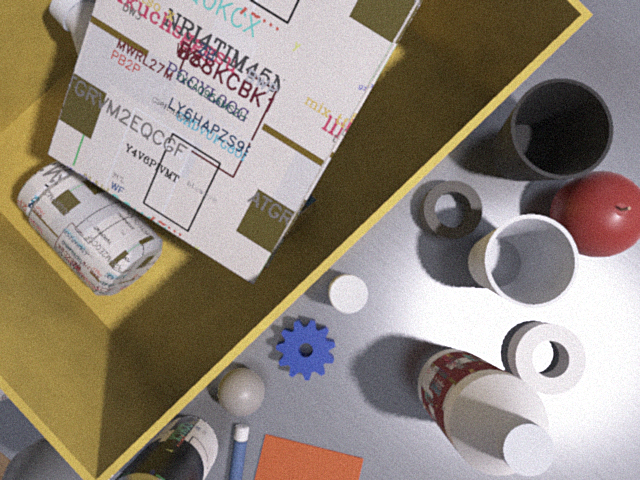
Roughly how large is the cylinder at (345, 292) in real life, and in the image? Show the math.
Actual span ≈ 3.2 cm
Endpoints: (330, 285), (365, 302)
Span in the image = √((365 - 330)² + (302 - 285)²) = 39 px
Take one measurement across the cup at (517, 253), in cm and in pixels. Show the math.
Actual span ≈ 7.4 cm
Endpoints: (486, 235), (572, 285)
Span in the image = √((572 - 486)² + (285 - 235)²) = 99 px
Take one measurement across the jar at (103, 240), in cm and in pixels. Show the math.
Actual span ≈ 11.5 cm
Endpoints: (39, 171), (138, 278)
Span in the image = √((138 - 39)² + (278 - 171)²) = 146 px
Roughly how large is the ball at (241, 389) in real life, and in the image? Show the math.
Actual span ≈ 3.8 cm
Endpoints: (241, 368), (241, 415)
Span in the image = 415 - 368 = 47 px
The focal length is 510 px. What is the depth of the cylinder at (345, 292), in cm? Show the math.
Distance from the camera = focal length × actual span / span in the image = 510 × 3.2 / 39 = 41.8 cm
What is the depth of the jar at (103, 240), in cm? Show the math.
Distance from the camera = focal length × actual span / span in the image = 510 × 11.5 / 146 = 40.2 cm
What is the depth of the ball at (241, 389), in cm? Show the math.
Distance from the camera = focal length × actual span / span in the image = 510 × 3.8 / 47 = 41.2 cm
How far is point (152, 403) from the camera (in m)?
0.412
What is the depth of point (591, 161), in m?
0.396
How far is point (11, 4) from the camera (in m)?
0.367
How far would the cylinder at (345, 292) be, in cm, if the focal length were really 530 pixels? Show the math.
Distance from the camera = focal length × actual span / span in the image = 530 × 3.2 / 39 = 43.5 cm
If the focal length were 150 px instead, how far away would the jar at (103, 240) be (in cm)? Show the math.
Distance from the camera = focal length × actual span / span in the image = 150 × 11.5 / 146 = 11.8 cm
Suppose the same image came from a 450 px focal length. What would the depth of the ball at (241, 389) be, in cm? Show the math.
Distance from the camera = focal length × actual span / span in the image = 450 × 3.8 / 47 = 36.4 cm
